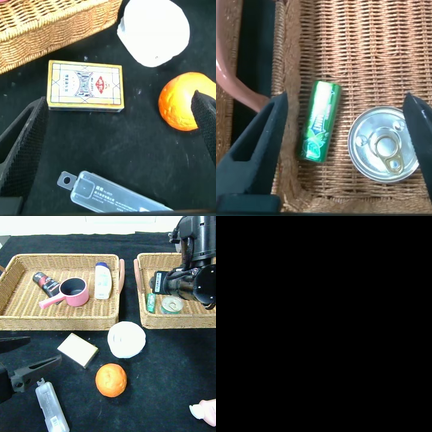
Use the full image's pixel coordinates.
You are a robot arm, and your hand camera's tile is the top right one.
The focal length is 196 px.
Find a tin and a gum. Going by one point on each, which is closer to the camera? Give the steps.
Tin: pixel (384, 143), depth ≈ 16.8 cm
Gum: pixel (318, 121), depth ≈ 20.2 cm
Comparison: 16.8 < 20.2
Closer to the camera: tin
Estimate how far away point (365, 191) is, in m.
0.204
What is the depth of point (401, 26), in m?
0.228
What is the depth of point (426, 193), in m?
0.197
